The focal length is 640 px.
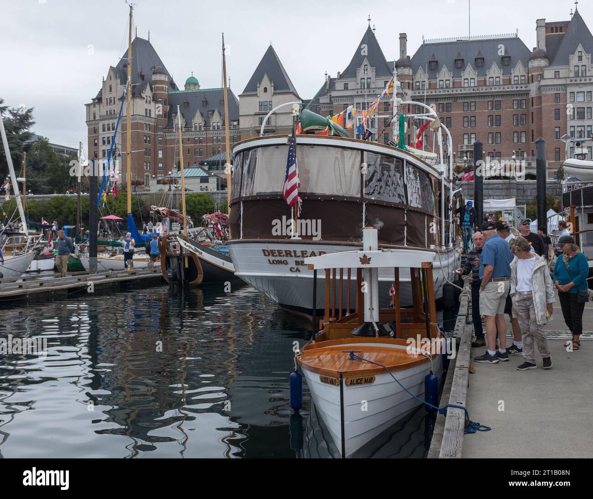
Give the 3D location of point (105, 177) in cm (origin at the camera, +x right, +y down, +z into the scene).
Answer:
(-1197, -451, 4031)

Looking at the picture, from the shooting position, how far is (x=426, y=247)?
1730 cm

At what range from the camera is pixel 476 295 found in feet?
39.3

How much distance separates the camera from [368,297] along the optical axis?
32.3 ft

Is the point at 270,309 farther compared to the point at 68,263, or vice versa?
the point at 68,263

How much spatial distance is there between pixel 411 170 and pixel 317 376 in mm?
9661

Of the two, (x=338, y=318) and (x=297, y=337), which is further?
(x=297, y=337)

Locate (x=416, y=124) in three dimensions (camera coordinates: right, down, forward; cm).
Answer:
(1149, -1197, 6169)

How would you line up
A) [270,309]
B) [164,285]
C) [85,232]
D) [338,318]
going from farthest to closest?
[85,232], [164,285], [270,309], [338,318]

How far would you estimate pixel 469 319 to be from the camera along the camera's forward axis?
15336mm

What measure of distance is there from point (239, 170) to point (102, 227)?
6421 centimetres

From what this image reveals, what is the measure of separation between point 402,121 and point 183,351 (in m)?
9.54

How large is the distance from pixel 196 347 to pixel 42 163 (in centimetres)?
6301

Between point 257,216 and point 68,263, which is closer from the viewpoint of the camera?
point 257,216

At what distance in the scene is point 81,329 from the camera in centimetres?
1834

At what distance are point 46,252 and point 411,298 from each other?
123 feet

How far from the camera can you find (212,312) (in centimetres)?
2286

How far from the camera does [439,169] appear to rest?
805 inches

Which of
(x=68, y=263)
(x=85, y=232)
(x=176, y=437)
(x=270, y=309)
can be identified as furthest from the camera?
(x=85, y=232)

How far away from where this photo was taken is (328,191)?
51.4 ft

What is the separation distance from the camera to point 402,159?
16.2 m

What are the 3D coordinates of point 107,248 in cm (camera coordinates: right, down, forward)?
(-1420, -5, 4841)

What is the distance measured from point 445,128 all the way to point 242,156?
7899 mm
